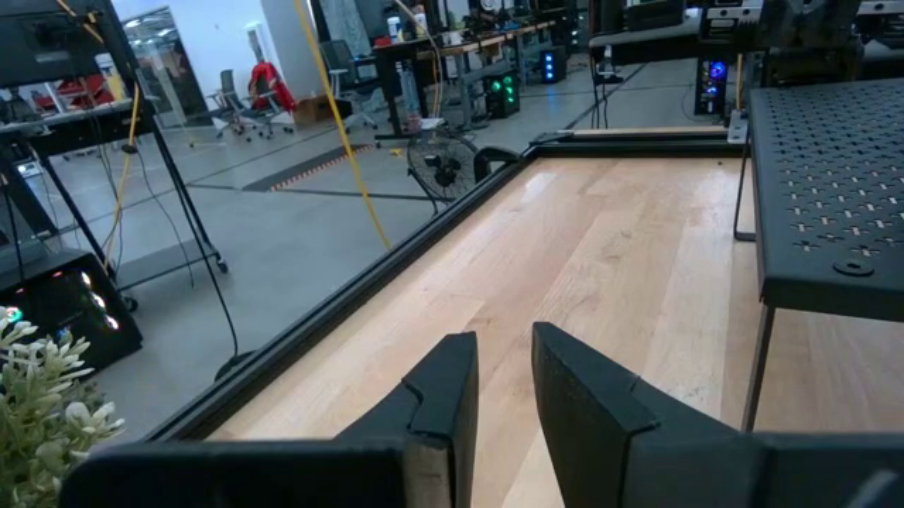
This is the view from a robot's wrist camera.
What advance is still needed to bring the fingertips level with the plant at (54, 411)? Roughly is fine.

3 cm

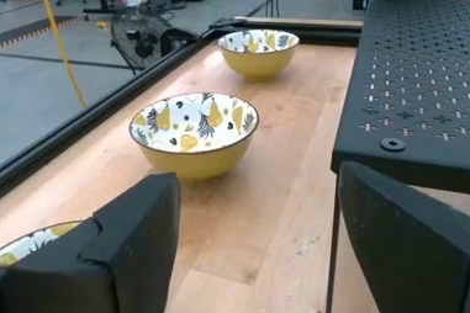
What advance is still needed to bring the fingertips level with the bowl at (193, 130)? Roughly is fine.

30 cm

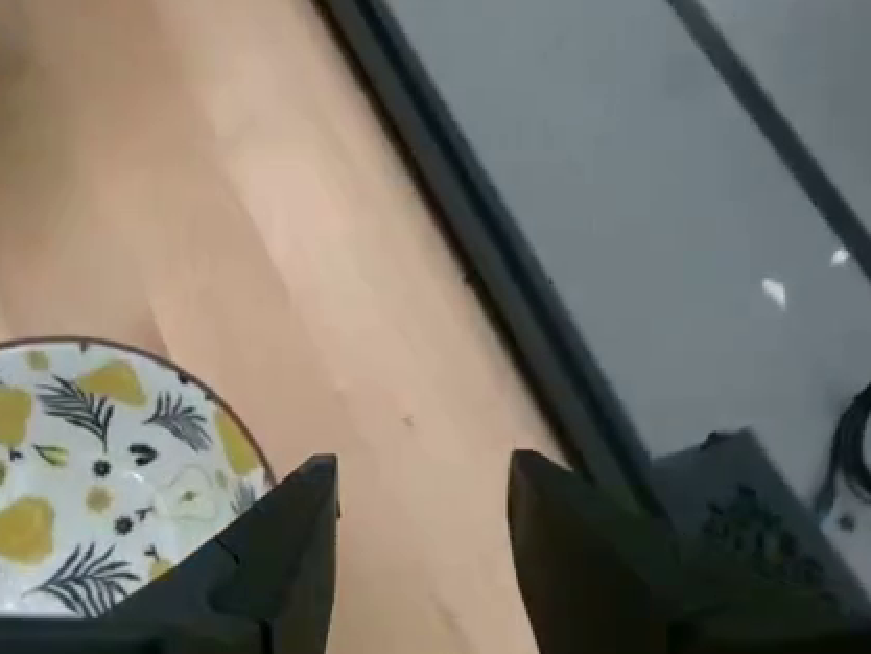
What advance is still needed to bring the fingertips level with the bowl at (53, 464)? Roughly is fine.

7 cm

